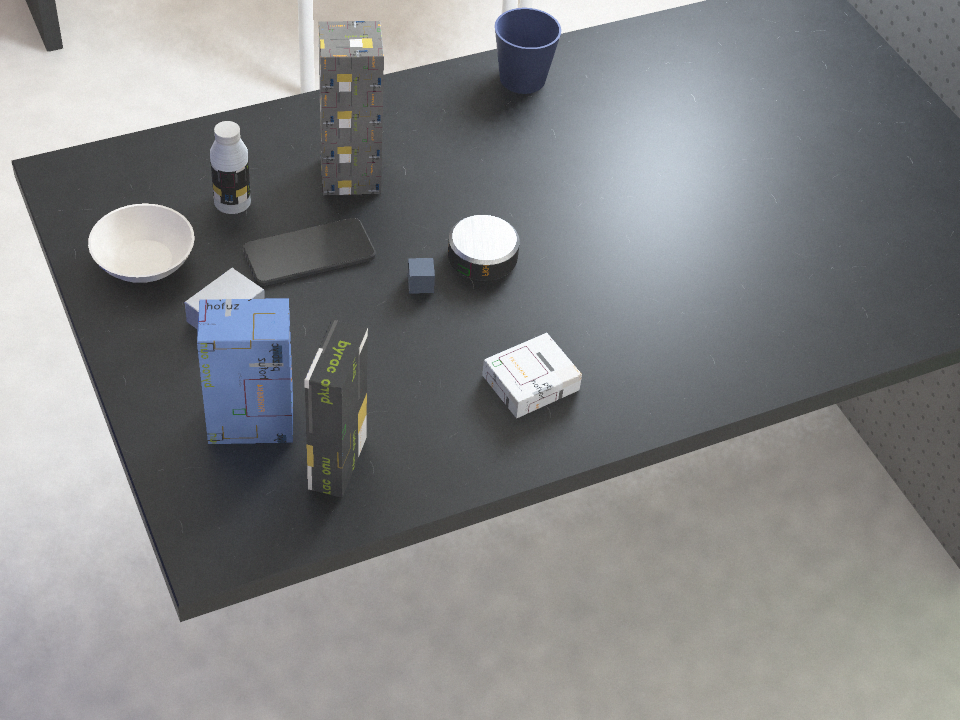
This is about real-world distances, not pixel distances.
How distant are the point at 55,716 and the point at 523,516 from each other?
29.70 inches

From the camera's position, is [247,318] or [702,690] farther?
[702,690]

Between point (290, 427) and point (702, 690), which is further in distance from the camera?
point (702, 690)

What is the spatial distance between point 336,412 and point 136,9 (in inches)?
75.90

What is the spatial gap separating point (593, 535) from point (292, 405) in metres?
0.854

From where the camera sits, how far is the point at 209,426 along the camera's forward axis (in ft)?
5.479

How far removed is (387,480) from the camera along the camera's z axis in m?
1.677

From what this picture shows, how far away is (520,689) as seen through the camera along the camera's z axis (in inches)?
88.66

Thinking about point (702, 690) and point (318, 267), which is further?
point (702, 690)

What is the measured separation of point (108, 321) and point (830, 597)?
1197 millimetres

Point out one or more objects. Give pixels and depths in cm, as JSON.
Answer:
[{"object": "box", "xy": [531, 375], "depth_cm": 174.9}, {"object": "bottle", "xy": [230, 169], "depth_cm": 187.3}]

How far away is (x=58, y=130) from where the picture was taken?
296.9 cm

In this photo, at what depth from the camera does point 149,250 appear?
1.873 metres

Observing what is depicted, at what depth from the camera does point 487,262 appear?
1.854 metres

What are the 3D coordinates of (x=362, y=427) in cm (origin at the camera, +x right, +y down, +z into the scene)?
(-12.5, 7.2, 167.6)

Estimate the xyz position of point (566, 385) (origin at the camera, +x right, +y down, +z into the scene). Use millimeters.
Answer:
(97, 28, 1753)

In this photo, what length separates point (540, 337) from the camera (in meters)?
1.787

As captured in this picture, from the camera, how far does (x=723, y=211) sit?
1.987 meters
